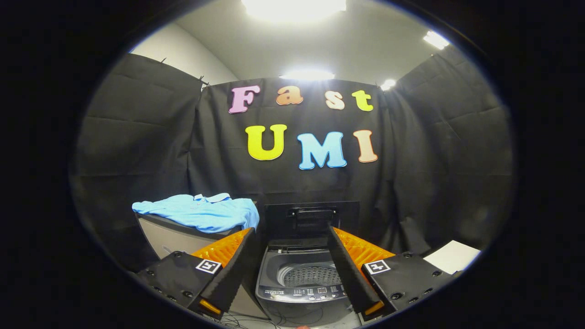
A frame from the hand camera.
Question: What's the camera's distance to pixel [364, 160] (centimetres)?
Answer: 107.7 cm

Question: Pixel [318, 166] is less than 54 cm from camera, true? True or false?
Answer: false

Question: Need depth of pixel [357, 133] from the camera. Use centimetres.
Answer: 110.1 cm

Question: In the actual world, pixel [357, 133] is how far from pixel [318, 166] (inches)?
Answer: 17.8 in

